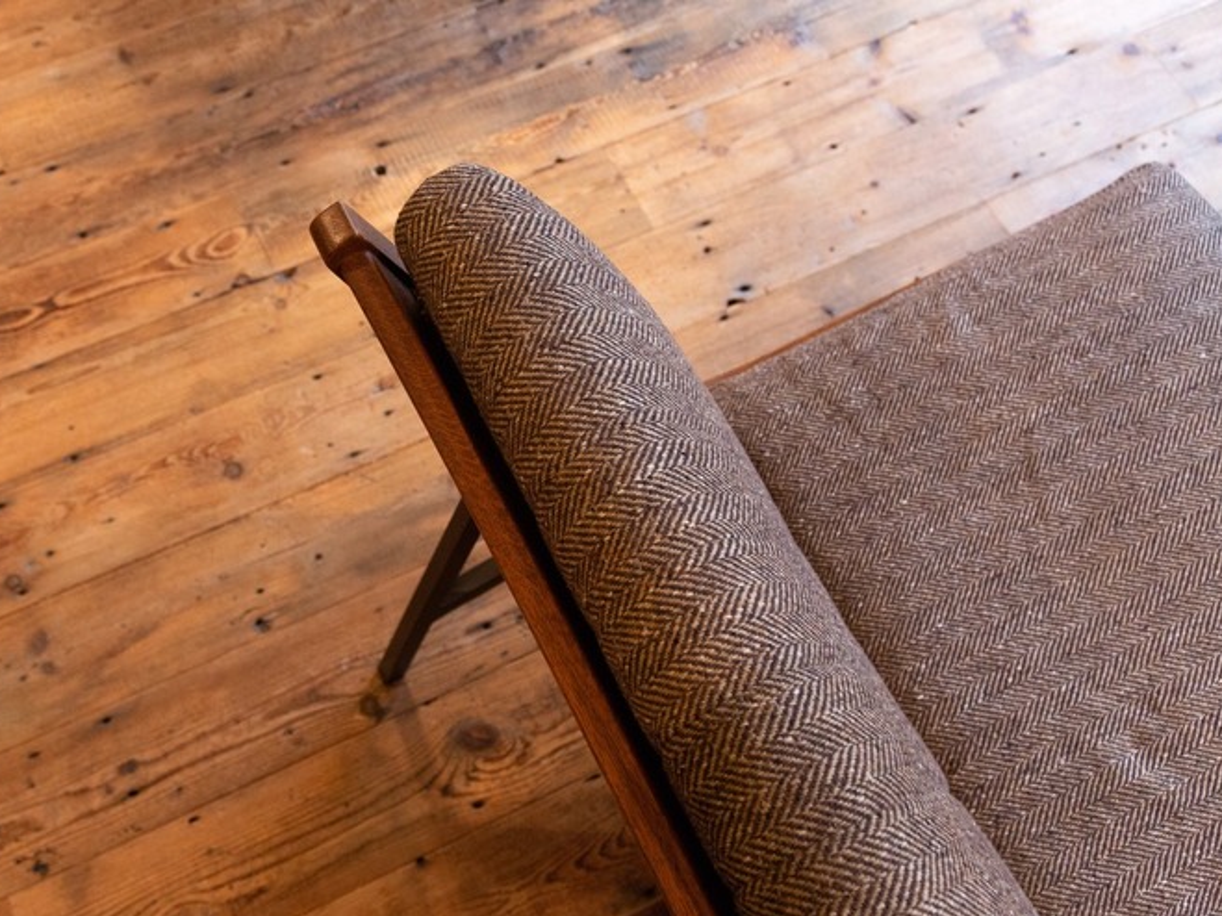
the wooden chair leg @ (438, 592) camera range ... 151.9 cm.
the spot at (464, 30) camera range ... 206.9 cm.
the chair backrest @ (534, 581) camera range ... 110.7 cm.
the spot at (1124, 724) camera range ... 133.3 cm.
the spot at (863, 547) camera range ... 138.0 cm.
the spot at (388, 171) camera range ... 197.9 cm.
